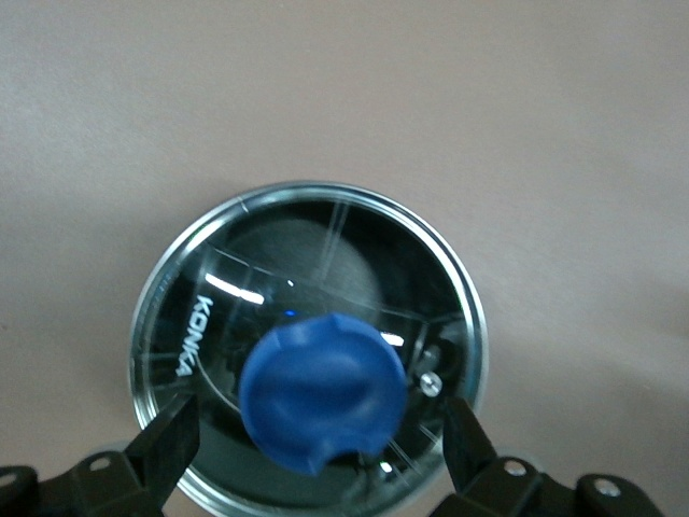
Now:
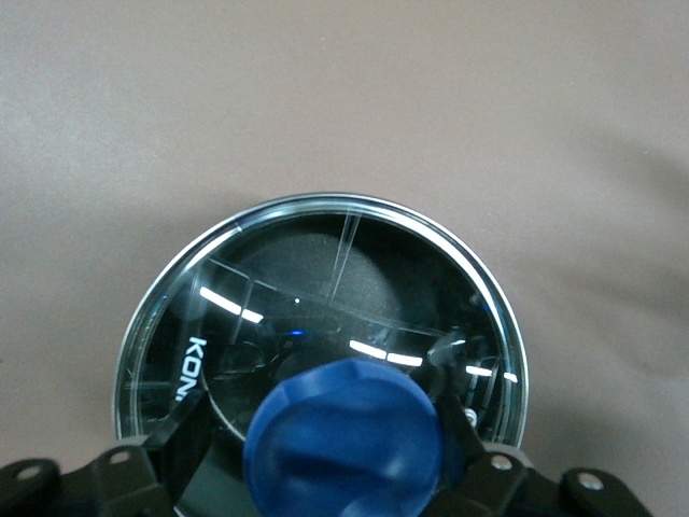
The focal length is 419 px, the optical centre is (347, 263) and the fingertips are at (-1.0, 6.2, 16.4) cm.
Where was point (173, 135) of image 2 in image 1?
[169, 125]
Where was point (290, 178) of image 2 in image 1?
[276, 168]
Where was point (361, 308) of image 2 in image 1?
[346, 292]
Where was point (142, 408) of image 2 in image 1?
[154, 376]
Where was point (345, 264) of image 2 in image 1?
[334, 251]
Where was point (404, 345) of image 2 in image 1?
[382, 325]
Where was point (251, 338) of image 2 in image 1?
[249, 316]
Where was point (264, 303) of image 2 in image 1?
[260, 284]
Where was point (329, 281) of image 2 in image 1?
[319, 267]
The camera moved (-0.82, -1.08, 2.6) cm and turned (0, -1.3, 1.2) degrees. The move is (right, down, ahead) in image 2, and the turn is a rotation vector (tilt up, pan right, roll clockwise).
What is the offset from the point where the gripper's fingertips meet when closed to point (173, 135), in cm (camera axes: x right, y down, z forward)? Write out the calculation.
In image 1: (169, 125)
Lens distortion: small
Corrected for the turn = (169, 125) rotated by (0, 1.3, -1.2) degrees = (177, 130)
Disparity in y = 130 - 135 = -5 px, too small to triangulate
Estimated depth ≈ 24.1 cm
Right of the camera = (x - centre x) * depth / focal length = (173 - 347) * 24.1 / 419 = -10.0 cm
Down from the camera = (y - centre y) * depth / focal length = (135 - 263) * 24.1 / 419 = -7.4 cm
Offset = (right, down, depth) - fingertips = (-10.0, -7.4, 24.1) - (-1.0, 6.2, 16.4) = (-9.0, -13.6, 7.7) cm
Would closing now pinch that exact spot? no
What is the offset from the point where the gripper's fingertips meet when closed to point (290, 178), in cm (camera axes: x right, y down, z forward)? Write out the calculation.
In image 1: (276, 168)
Lens distortion: small
Corrected for the turn = (276, 168) rotated by (0, 1.3, -1.2) degrees = (284, 170)
Disparity in y = 170 - 178 = -8 px, too small to triangulate
Estimated depth ≈ 25.0 cm
Right of the camera = (x - centre x) * depth / focal length = (290 - 347) * 25.0 / 419 = -3.4 cm
Down from the camera = (y - centre y) * depth / focal length = (178 - 263) * 25.0 / 419 = -5.1 cm
Offset = (right, down, depth) - fingertips = (-3.4, -5.1, 25.0) - (-1.0, 6.2, 16.4) = (-2.4, -11.3, 8.6) cm
Would closing now pinch that exact spot? no
